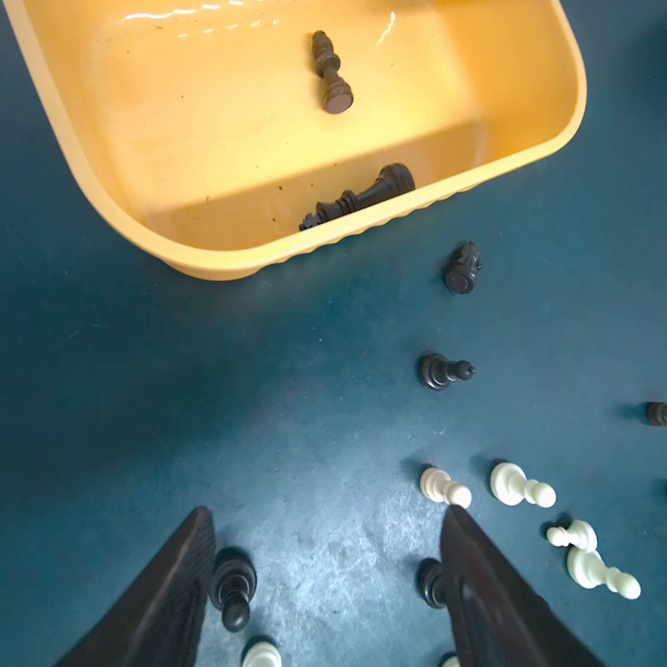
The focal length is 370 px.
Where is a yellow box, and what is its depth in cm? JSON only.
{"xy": [202, 142], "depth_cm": 19.2}
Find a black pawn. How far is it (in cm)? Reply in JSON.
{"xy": [439, 371], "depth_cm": 20.3}
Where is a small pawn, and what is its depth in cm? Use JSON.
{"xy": [513, 489], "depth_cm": 20.4}
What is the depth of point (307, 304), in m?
0.20
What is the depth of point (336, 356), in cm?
19.8
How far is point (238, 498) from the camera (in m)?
0.17
